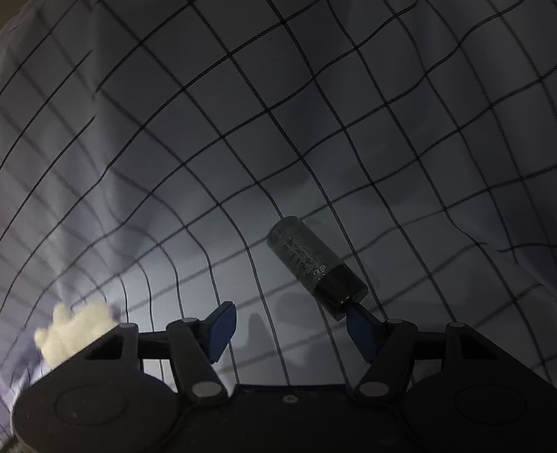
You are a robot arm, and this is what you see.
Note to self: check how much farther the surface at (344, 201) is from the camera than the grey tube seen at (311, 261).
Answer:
roughly 51mm
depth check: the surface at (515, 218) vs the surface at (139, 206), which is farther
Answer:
the surface at (139, 206)
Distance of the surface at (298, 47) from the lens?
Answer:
roughly 143mm
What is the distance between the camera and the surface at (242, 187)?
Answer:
roughly 201mm
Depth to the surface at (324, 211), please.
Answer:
roughly 200mm
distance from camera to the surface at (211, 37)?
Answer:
roughly 133mm
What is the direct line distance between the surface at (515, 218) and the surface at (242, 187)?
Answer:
roughly 174mm
